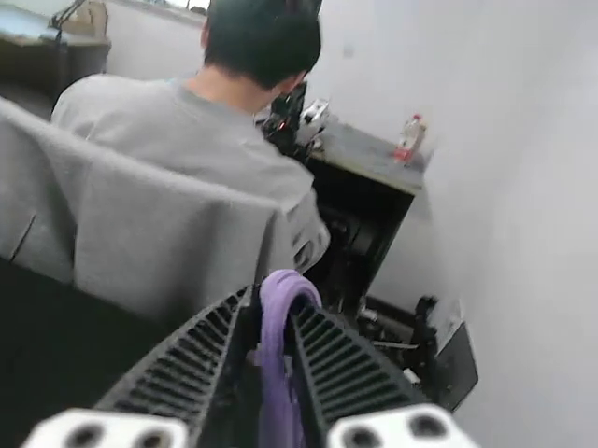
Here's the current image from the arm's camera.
pixel <165, 73> vs pixel <274, 40>, which is further away Answer: It would be pixel <165, 73>.
Next, the distance between pixel <553, 296> and pixel <408, 67>. (in meters) Answer: That's roughly 1.19 m.
What depth would a depth sensor at the camera report for pixel <18, 346>, in meters? Answer: 0.48 m from the camera.
closest to cam between pixel <365, 42> and pixel <553, 296>? Answer: Closer: pixel <553, 296>
